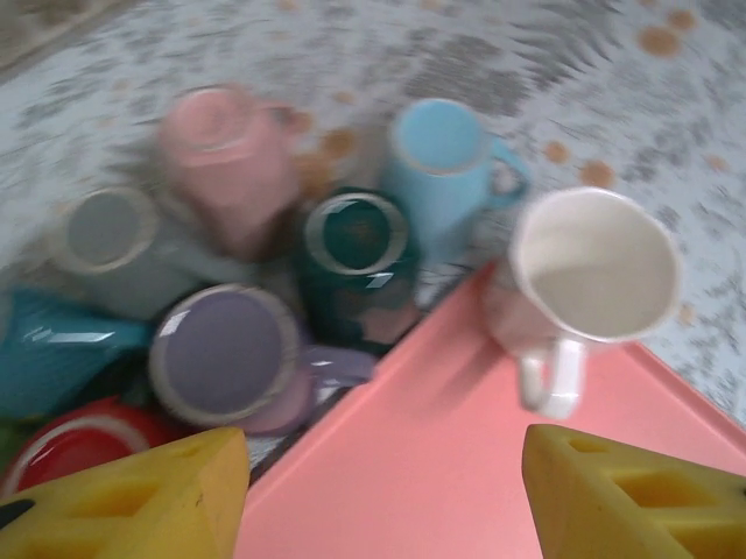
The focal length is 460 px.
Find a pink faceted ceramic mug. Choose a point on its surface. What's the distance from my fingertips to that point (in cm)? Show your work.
Where the fingertips would meet: at (385, 446), depth ≈ 9.4 cm
Pink faceted ceramic mug: at (226, 144), depth ≈ 25.2 cm
Forward = object depth − fingertip depth = 25.2 − 9.4 = 15.8 cm
Right of the fingertips ≈ -8.6 cm
Down from the fingertips ≈ -11.0 cm
Straight-line distance = √(forward² + right² + down²) = √(15.8² + (-8.6)² + (-11.0)²) = 21.1 cm
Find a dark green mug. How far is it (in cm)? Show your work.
Position in the image: (356, 262)
Edges: (295, 270), (417, 270)
Span in pixels = 417 − 295 = 122 px
Physical span ≈ 6.4 cm
Distance from the camera = focal length × physical span / span in pixels = 460 × 6.4 / 122 = 24.1 cm
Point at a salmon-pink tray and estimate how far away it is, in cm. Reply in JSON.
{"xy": [408, 471], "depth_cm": 29.0}
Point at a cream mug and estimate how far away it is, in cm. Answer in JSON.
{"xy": [586, 280], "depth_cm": 27.8}
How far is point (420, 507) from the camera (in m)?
0.282
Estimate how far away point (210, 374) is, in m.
0.232
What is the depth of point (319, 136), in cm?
39.1
